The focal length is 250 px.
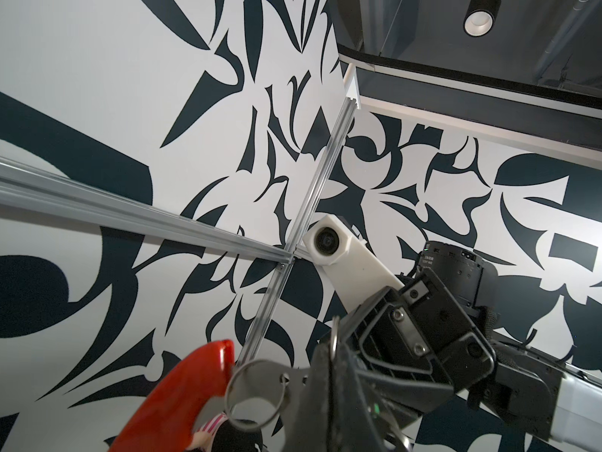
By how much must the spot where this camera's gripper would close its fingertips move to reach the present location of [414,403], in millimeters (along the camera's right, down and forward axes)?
(45, 33, 24)

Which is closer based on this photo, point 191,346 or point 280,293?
point 191,346

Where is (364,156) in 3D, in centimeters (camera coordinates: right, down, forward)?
(20.8, -21.1, 78.3)

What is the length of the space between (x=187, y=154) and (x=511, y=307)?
2.532 feet

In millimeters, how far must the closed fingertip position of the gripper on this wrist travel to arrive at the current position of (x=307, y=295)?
675

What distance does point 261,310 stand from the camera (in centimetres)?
76.5

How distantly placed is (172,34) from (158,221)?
21.0 cm

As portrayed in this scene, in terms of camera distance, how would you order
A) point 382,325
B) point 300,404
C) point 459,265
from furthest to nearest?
point 459,265 > point 382,325 > point 300,404

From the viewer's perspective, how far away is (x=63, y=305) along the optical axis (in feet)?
1.054

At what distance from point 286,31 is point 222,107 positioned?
196mm

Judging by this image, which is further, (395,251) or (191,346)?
(395,251)

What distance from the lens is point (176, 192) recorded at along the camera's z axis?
38.9 centimetres

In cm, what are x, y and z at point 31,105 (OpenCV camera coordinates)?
(-22.5, -9.5, 23.7)

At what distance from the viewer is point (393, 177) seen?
0.740 m

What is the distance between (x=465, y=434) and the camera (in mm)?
567

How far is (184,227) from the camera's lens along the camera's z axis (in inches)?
15.22

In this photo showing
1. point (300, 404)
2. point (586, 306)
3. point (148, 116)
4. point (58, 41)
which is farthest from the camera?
point (586, 306)

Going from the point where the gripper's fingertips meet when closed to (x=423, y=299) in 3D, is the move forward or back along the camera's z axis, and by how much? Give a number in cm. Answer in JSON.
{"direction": "forward", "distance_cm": 7.4}

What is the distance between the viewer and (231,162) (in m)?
0.459

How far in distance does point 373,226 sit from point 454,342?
598 mm

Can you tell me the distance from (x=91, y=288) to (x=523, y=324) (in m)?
0.843

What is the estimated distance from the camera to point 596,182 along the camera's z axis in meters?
0.566

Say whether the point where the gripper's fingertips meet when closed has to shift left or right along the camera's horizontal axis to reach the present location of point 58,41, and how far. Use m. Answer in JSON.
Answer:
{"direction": "left", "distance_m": 0.215}

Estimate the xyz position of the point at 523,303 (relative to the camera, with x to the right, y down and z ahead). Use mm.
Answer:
(554, 181, 575)

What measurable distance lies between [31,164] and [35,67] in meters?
0.076

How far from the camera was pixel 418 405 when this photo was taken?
12.1cm

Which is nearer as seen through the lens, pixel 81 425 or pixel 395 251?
pixel 81 425
